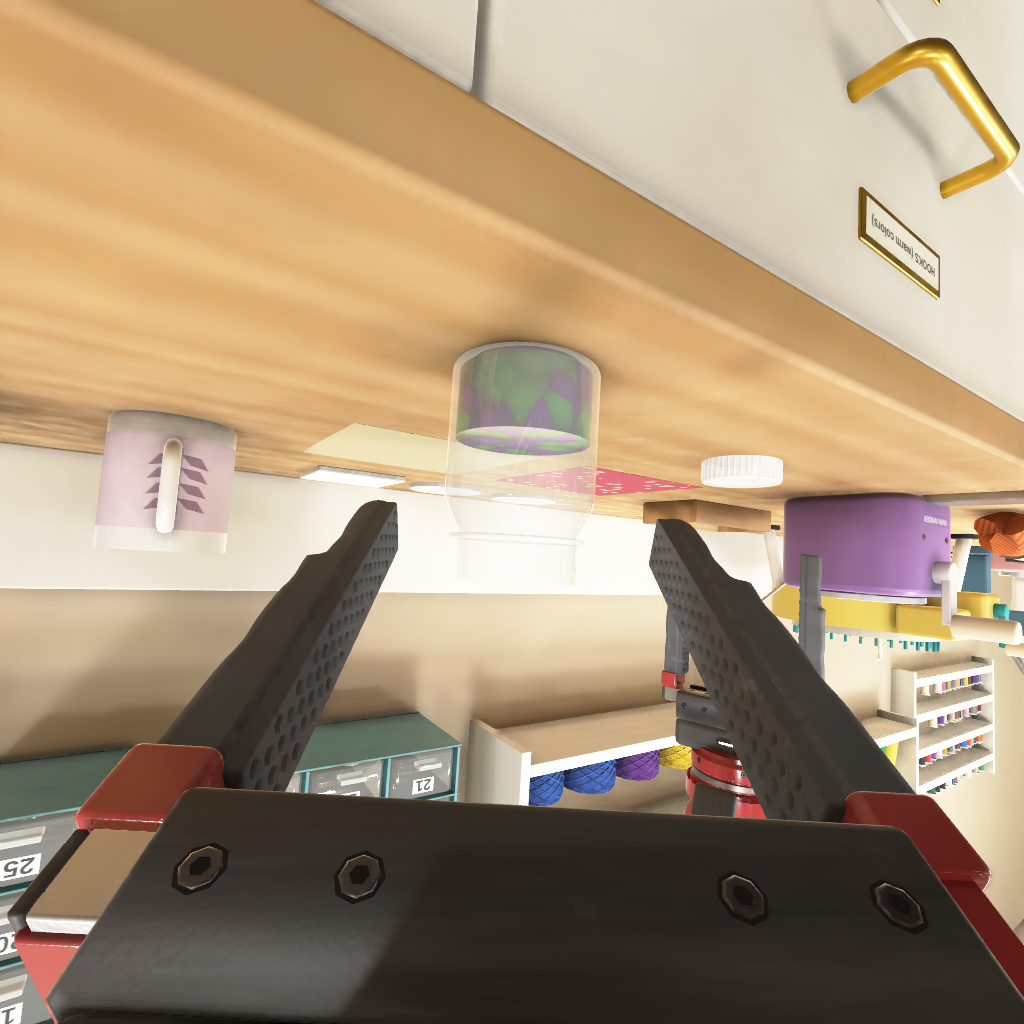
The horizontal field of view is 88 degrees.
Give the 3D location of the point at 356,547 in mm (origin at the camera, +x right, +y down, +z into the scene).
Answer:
(-40, 9, 134)

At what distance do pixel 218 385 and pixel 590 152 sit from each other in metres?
0.229

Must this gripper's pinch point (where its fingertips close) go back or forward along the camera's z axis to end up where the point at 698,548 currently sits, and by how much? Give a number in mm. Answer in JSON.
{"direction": "back", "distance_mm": 22}

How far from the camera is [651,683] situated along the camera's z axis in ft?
3.613

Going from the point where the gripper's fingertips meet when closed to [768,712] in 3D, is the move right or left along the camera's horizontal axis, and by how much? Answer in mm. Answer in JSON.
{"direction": "right", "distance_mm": 40}

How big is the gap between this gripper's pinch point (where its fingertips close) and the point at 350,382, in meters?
0.151

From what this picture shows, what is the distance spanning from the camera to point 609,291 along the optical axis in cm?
16.0

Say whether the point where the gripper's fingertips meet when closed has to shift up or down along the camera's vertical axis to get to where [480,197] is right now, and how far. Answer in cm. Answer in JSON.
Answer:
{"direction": "up", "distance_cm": 8.4}

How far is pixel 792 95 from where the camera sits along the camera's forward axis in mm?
220

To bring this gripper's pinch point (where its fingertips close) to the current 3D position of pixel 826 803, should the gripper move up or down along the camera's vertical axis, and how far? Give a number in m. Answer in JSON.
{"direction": "down", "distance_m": 0.034}

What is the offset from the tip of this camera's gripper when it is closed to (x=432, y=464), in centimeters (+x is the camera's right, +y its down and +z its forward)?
(-8.2, -5.3, 34.6)

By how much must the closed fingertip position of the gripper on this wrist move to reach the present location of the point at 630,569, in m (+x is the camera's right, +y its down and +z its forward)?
(0.226, 0.105, 0.854)

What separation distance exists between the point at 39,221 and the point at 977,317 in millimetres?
468

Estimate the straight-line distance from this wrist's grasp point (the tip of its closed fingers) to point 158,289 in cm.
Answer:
14.9

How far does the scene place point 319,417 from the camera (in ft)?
1.143

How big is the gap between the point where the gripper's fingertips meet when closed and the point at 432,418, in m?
0.185

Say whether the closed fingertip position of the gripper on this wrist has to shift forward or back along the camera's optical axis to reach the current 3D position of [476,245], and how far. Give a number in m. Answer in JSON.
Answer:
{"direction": "back", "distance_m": 0.028}

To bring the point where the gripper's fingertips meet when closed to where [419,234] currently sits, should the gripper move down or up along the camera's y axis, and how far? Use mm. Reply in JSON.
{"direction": "up", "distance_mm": 79}

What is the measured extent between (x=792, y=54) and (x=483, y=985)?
1.037 feet

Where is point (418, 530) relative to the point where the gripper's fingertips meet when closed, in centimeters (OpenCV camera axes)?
(-14.4, 2.1, 61.7)
